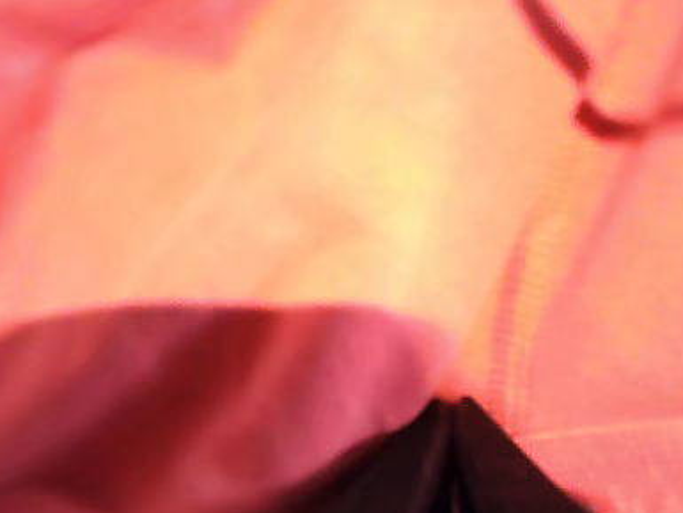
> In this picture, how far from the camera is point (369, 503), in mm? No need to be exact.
That's 96 mm.
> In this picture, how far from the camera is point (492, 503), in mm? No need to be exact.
That's 94 mm.
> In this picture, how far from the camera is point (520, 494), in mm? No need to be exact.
That's 95 mm.
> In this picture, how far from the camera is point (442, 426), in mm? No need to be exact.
That's 118 mm.
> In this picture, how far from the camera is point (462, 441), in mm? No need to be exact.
That's 113 mm.
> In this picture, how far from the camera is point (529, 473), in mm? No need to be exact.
That's 100 mm.
